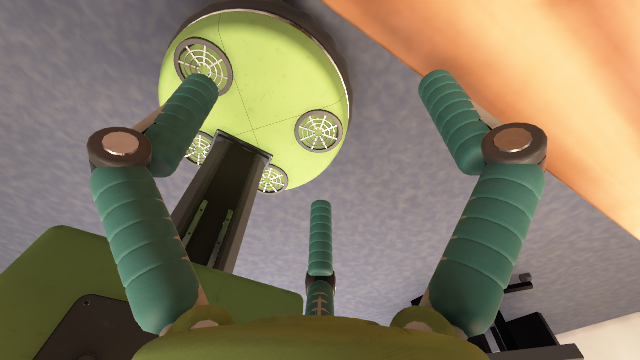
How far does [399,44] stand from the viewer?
11.6 centimetres

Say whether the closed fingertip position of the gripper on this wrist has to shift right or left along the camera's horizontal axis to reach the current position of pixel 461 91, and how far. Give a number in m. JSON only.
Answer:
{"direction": "right", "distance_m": 0.050}

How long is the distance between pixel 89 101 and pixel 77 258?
3.285ft

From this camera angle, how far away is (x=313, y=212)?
0.161 m

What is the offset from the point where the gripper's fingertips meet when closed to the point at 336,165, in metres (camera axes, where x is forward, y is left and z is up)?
(0.965, -0.072, 0.042)

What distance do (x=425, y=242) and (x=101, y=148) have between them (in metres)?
1.573

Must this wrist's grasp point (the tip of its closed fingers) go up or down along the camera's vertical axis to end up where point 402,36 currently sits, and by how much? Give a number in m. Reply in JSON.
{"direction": "up", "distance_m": 0.044}

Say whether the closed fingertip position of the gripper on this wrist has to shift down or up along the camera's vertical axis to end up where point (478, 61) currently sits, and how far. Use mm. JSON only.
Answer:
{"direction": "up", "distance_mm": 36}

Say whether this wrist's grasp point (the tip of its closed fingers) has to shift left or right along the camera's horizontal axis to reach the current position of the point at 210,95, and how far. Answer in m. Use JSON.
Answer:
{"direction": "left", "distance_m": 0.043}

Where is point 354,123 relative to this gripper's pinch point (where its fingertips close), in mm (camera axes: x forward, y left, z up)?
(832, -132, 194)

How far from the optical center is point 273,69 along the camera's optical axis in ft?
1.991

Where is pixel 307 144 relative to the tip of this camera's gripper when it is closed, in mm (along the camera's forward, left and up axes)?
(615, 36, 84)

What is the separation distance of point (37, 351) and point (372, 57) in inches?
35.07

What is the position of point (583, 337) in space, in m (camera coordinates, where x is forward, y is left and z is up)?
(2.183, -2.279, -1.362)

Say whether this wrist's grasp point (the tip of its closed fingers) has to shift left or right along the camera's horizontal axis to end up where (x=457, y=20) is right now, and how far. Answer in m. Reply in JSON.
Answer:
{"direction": "right", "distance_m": 0.060}

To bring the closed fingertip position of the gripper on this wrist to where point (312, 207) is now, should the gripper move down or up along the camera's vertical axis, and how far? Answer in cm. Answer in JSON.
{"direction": "down", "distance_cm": 3.9}

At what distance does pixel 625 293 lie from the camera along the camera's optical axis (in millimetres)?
1796

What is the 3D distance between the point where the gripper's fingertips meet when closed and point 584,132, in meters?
0.152

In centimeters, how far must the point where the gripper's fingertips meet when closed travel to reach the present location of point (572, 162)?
16.2

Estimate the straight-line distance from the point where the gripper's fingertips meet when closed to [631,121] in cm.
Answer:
17.3
